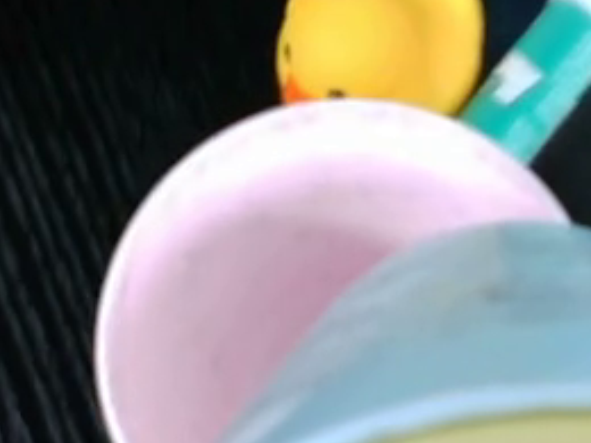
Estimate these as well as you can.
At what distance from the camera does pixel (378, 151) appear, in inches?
8.6 in
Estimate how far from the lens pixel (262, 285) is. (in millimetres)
231 mm
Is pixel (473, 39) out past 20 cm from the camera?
Yes
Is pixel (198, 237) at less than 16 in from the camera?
Yes
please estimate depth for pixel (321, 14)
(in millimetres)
297 mm
